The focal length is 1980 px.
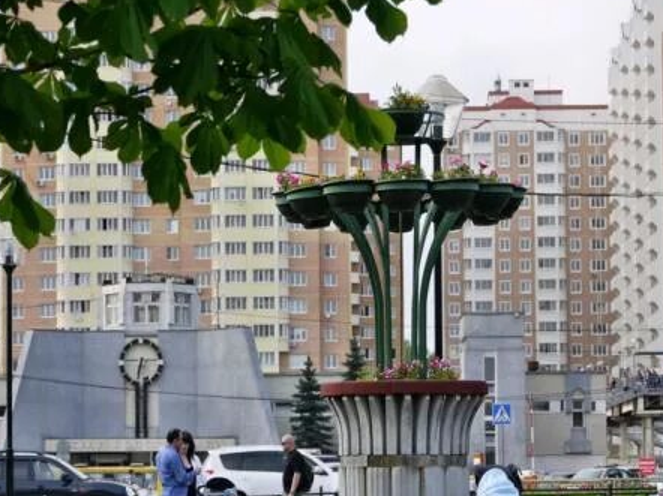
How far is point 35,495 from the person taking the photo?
4206 centimetres

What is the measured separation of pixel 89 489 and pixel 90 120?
33919 millimetres

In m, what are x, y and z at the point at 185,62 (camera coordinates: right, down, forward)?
(-0.50, -0.64, 6.83)

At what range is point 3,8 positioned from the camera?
7.89 m

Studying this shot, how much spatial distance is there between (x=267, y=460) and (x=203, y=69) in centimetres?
3811

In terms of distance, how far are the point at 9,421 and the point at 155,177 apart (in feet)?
64.3

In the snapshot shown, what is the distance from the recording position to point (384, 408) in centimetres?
1477

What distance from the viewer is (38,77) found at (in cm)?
877

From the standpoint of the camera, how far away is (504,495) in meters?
21.0

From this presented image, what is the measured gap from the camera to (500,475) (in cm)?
2137

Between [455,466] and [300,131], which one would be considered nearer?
[300,131]

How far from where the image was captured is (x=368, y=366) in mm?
15903

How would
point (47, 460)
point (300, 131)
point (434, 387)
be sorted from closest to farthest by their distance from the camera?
point (300, 131), point (434, 387), point (47, 460)

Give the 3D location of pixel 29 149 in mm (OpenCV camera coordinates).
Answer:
(-1183, -388, 7746)

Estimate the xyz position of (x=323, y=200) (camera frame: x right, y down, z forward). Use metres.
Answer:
(-0.07, -0.39, 16.19)

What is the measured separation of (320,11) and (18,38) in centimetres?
125

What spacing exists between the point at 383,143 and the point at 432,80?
355 inches

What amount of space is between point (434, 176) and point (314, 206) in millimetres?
1012

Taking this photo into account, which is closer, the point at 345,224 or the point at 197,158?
the point at 197,158

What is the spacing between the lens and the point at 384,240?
16052mm

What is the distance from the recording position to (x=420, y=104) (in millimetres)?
16529

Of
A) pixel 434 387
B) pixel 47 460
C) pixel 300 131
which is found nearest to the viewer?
pixel 300 131

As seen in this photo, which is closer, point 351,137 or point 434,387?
point 351,137
